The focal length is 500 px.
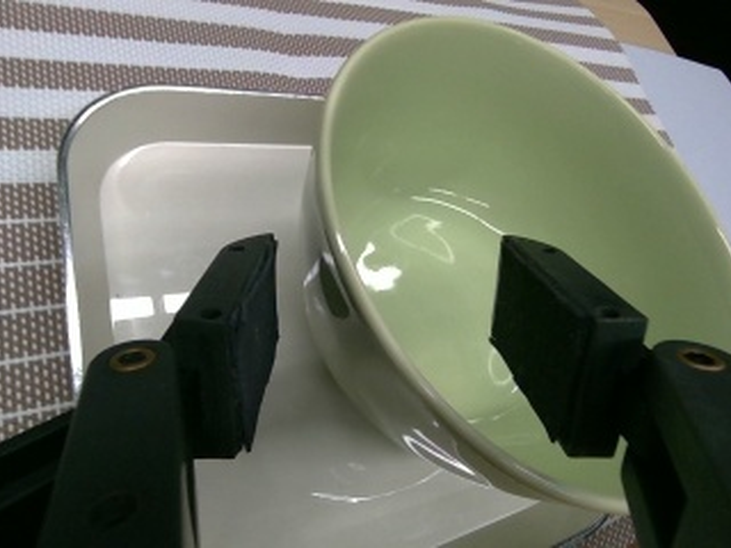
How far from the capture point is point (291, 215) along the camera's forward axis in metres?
0.16

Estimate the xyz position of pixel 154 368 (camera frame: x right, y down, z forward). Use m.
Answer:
(-0.029, 0.013, 0.067)

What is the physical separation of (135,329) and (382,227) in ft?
0.26

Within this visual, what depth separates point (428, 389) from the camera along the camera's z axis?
0.08 m

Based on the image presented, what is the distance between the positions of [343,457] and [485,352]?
0.206 feet

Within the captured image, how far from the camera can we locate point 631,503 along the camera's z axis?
73mm

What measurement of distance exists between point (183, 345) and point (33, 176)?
96 millimetres

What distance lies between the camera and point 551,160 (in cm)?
15.8

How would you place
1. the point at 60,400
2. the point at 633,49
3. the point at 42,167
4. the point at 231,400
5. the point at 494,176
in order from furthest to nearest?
the point at 633,49
the point at 494,176
the point at 42,167
the point at 60,400
the point at 231,400

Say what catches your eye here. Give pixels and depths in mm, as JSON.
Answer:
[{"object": "white dish", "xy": [181, 195], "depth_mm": 147}]

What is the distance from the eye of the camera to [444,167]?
0.519 feet

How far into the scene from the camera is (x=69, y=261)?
0.11 meters

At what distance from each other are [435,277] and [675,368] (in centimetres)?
10.5

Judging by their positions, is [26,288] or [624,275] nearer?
[26,288]

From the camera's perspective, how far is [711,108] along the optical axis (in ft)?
1.12

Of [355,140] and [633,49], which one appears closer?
[355,140]

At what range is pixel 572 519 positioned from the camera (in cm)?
14.4

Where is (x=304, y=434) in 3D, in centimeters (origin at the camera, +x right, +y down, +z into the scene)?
(-1.6, 4.3, 13.2)
